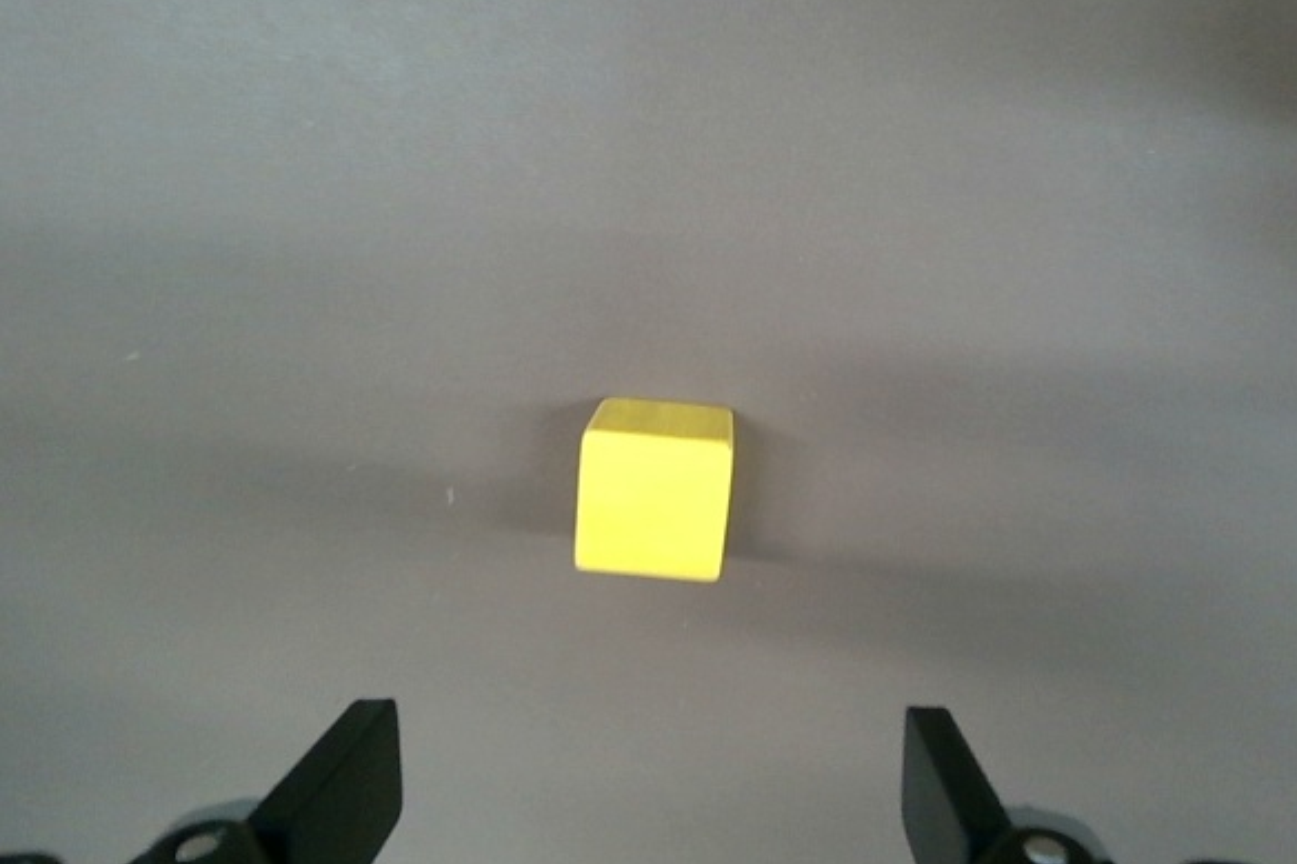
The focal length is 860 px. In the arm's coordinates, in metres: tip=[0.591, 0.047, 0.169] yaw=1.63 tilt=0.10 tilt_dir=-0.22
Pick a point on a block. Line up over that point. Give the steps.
Block: at (651, 487)
Where the gripper would land: (690, 513)
Offset right in the picture ≈ -0.014 m
Offset up in the picture ≈ 0.009 m
Picture right, in the arm's axes = (cos(yaw), sin(yaw)) = (cos(1.63), sin(1.63)) = (-0.059, 0.998)
Picture up, in the arm's axes = (-sin(yaw), cos(yaw)) = (-0.998, -0.059)
Move = offset right × picture right + offset up × picture up = -0.014 × (-0.059, 0.998) + 0.009 × (-0.998, -0.059) = (-0.008, -0.015) m
New position = tip + move = (0.591, 0.047) + (-0.008, -0.015) = (0.583, 0.032) m
Length of the move = √((-0.008)² + (-0.015)²) = 0.017 m
Lined up before the move (within 0.02 m)? 0.017 < 0.02, so yes
